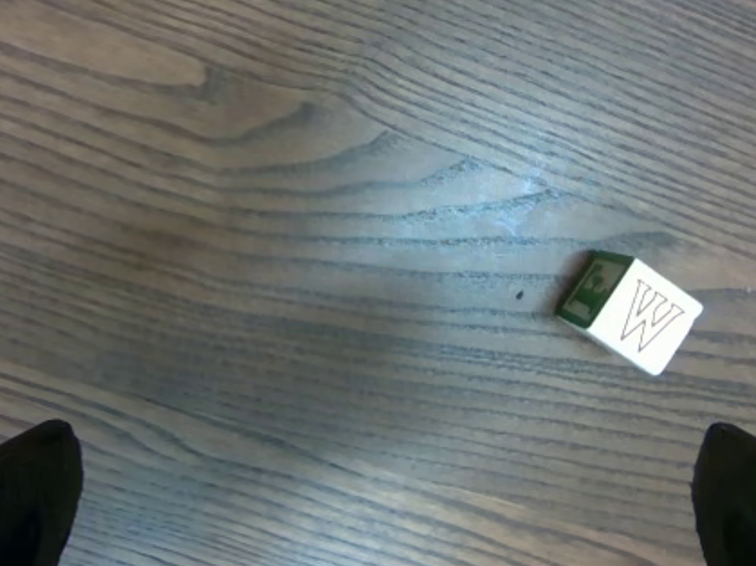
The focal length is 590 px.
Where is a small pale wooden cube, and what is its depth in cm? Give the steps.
Position in the image: (623, 307)
Opposite edges: (606, 345), (654, 270)
Size in the image = sqrt((654 - 606)**2 + (345 - 270)**2) = 89 px
Actual size ~ 3.0 cm
Depth = focal length * actual size / size in the image = 590 * 3.0 / 89 = 19.9 cm
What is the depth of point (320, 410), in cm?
21.8
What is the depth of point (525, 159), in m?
0.220
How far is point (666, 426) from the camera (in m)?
0.232
